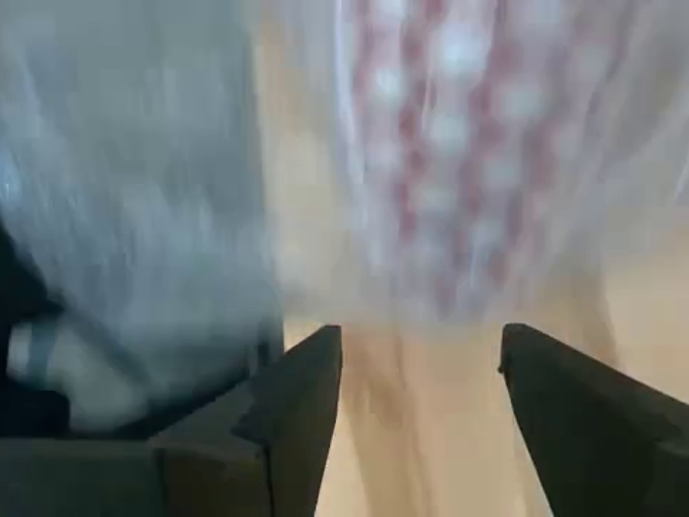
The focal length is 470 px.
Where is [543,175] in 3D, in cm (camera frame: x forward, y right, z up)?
(19.5, 8.6, 3.6)

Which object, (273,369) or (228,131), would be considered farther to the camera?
(228,131)

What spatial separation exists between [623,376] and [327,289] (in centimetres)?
16.1

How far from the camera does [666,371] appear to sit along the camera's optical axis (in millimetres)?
171

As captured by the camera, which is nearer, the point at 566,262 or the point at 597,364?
the point at 597,364

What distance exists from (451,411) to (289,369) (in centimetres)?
13.9

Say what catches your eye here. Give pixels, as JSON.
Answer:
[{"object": "wrapped mug", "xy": [448, 158]}]

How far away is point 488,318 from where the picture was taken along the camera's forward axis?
0.653 feet

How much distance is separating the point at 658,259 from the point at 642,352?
1.51 inches

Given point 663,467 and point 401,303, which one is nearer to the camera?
point 663,467

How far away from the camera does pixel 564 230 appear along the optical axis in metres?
0.193

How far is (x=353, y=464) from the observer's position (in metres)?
0.209

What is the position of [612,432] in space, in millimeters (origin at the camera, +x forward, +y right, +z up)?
(63, 38, -25)

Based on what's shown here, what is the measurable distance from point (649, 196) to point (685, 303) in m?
0.046

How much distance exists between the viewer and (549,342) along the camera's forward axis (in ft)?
0.295

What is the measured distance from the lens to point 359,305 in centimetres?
21.8

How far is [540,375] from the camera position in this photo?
8.4 centimetres

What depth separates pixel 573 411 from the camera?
0.073 metres
